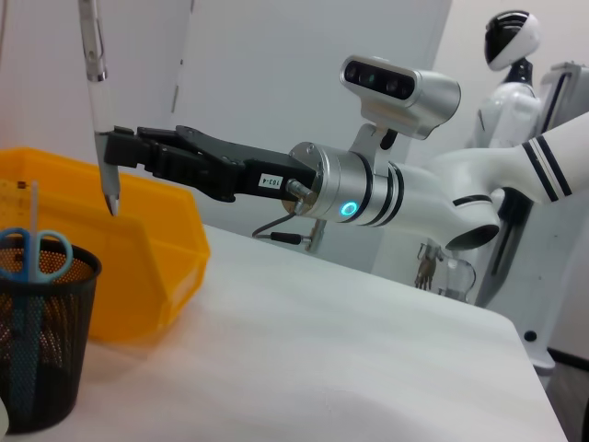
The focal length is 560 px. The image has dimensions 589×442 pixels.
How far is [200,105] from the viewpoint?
930mm

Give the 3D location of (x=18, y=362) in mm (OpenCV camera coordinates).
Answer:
(-162, 84, 341)

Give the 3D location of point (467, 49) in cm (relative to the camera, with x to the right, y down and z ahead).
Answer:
(74.7, -72.5, 235.3)

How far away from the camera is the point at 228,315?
599 millimetres

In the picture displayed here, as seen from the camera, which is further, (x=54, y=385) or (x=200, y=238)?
(x=200, y=238)

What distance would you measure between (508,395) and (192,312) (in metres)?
0.335

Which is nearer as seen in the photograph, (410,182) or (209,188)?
(209,188)

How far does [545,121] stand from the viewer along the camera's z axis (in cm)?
193.5

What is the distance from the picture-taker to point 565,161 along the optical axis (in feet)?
1.624

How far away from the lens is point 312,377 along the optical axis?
0.515m

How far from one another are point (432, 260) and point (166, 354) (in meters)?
2.060

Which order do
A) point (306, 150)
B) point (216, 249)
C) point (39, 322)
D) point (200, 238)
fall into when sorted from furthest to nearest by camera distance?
1. point (216, 249)
2. point (200, 238)
3. point (306, 150)
4. point (39, 322)

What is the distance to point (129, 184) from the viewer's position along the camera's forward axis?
57.5 cm

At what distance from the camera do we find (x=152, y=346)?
499 millimetres

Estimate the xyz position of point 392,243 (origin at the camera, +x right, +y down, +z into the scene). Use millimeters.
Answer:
(479, 93, 2575)

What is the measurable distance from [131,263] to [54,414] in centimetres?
13.0

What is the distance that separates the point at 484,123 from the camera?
189.5 cm

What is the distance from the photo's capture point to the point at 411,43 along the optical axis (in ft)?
2.977

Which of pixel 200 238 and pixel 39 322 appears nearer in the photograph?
pixel 39 322

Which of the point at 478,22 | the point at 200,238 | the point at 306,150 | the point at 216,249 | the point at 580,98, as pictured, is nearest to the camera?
the point at 306,150

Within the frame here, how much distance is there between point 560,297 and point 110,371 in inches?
73.27

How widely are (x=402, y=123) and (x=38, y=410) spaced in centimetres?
31.5

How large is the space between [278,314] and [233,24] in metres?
0.506
